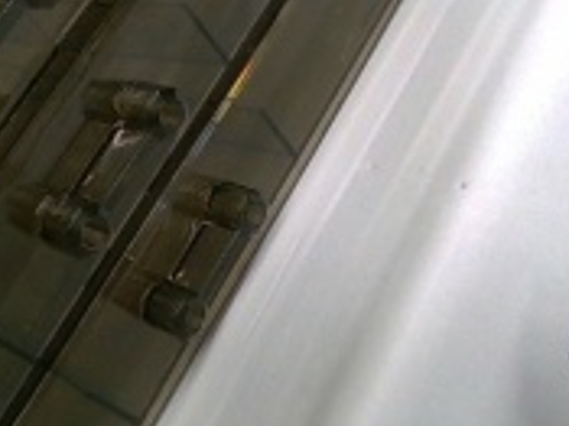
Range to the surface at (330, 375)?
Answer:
Around 14.7 centimeters.
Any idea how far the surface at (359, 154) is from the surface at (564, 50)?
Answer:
Around 4.9 centimeters.
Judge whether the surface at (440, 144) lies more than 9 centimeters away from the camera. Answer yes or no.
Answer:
Yes.
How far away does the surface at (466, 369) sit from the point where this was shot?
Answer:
Around 13.6 centimeters.
